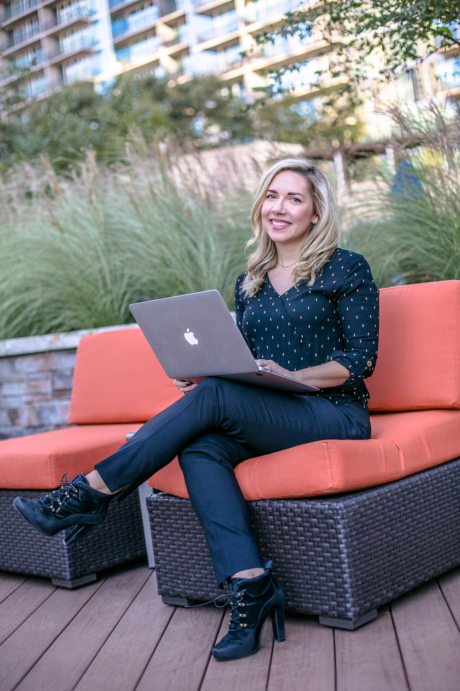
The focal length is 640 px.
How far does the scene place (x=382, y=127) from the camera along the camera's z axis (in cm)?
432

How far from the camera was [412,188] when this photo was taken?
3119 mm

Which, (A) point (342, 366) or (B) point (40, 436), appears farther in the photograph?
(B) point (40, 436)

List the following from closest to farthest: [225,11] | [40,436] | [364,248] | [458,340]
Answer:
[458,340] < [40,436] < [364,248] < [225,11]

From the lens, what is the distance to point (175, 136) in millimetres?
4820

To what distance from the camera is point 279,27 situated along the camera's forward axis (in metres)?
3.06

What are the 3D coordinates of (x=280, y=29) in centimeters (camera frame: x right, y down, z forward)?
(23, -144, 291)

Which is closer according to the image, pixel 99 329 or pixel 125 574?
pixel 125 574

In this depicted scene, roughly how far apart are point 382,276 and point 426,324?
127cm

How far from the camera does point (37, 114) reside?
11312 mm

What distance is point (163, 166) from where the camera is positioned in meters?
4.01

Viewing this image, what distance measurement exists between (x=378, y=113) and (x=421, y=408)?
5.45ft

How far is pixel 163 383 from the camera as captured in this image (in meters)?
2.70

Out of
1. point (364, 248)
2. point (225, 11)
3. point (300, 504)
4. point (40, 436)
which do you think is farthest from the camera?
point (225, 11)

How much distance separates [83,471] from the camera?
2.25 m

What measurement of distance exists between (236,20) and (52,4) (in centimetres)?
972

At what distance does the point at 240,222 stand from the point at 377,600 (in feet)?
8.76

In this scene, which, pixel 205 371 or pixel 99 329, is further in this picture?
pixel 99 329

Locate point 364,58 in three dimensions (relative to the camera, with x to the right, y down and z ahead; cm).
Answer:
(64, -136, 304)

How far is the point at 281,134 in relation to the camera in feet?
55.0

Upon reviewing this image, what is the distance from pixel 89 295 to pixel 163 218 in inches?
24.8

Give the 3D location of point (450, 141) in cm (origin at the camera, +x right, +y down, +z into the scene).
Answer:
(99, -91, 286)

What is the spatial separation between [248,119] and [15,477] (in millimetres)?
17769
